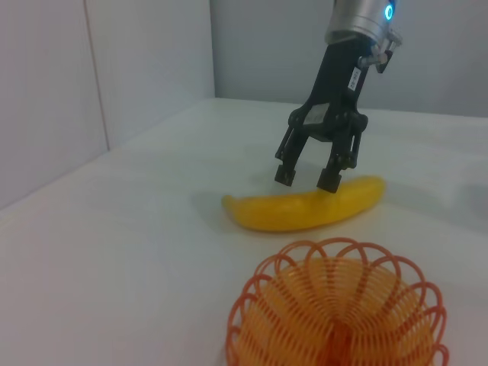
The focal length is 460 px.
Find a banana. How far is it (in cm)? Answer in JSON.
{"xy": [305, 210], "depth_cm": 46.1}
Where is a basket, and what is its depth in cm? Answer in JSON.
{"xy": [335, 305], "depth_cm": 33.9}
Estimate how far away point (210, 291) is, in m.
0.39
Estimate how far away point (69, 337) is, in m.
0.34
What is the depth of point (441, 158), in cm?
64.1
